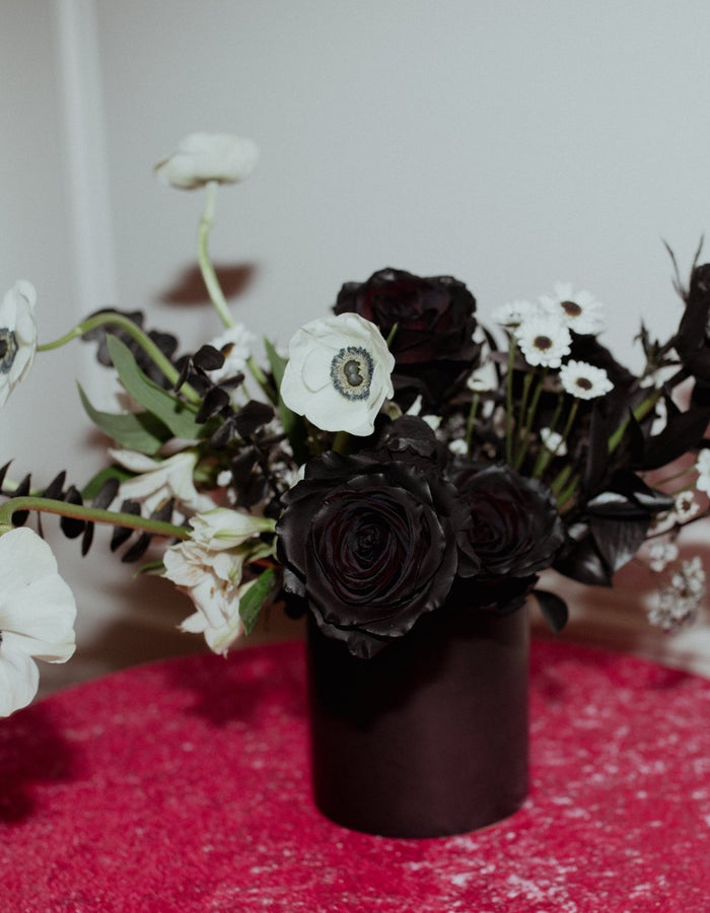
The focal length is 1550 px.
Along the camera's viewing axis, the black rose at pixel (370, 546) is 70 cm out.
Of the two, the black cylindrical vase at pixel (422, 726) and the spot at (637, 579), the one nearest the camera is the black cylindrical vase at pixel (422, 726).
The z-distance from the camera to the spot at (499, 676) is 81 cm.
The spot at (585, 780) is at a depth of 88 cm.
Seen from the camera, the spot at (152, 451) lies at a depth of 85 cm.
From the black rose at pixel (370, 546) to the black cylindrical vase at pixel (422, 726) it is 14 cm.
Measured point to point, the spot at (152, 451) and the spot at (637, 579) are 42 cm apart.
